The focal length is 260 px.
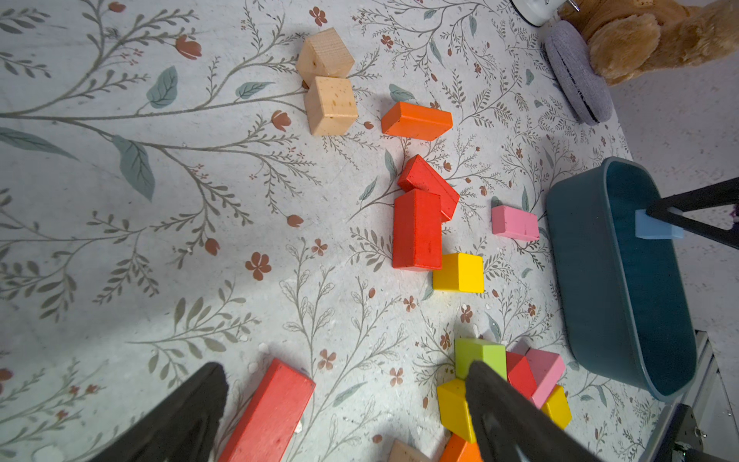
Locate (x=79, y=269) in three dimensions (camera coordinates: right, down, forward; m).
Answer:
(-0.148, 0.021, 0.141)

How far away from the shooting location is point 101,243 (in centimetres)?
14.7

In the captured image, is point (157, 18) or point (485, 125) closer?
point (157, 18)

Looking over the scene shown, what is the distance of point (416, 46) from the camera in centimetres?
29.3

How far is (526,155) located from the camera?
348 mm

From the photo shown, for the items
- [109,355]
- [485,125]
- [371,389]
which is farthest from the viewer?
[485,125]

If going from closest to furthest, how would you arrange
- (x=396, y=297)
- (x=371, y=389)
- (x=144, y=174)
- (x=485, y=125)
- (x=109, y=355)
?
(x=109, y=355) < (x=144, y=174) < (x=371, y=389) < (x=396, y=297) < (x=485, y=125)

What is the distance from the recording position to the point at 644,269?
15.10 inches

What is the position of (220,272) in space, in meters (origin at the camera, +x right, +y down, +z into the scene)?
(-0.086, 0.026, 0.170)

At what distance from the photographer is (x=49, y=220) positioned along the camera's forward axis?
0.138 m

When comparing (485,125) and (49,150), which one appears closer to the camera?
(49,150)

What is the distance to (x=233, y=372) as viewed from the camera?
16.3 cm

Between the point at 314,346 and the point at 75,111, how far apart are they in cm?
20.1

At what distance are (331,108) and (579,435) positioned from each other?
43.0cm

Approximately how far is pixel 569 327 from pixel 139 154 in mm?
451

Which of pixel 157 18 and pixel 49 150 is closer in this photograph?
pixel 49 150

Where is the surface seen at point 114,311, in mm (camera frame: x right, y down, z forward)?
(-132, 43, 144)

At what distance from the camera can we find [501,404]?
70 mm

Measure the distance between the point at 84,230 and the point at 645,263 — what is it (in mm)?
635

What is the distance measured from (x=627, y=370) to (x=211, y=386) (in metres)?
0.383

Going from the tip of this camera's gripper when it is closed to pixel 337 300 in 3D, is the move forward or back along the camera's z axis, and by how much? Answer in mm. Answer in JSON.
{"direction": "forward", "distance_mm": 103}

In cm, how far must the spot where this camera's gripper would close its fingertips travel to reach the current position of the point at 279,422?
9.6

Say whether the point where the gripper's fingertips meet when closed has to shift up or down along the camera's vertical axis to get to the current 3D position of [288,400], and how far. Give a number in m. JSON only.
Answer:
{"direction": "down", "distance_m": 0.049}

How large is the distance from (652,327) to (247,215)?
1.804 feet

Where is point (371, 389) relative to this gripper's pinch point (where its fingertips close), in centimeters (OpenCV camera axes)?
(1.5, 6.4, 10.2)

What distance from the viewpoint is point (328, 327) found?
0.192m

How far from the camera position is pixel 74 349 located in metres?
0.135
